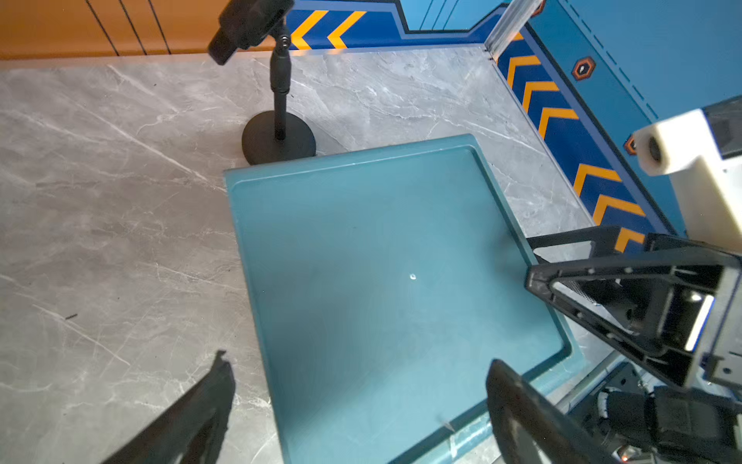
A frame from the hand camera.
| lateral and vertical fingertip move to the round-based stand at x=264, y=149 | left by 151 millimetres and up by 10 millimetres |
| the round-based stand distance along gripper axis | 343 millimetres |
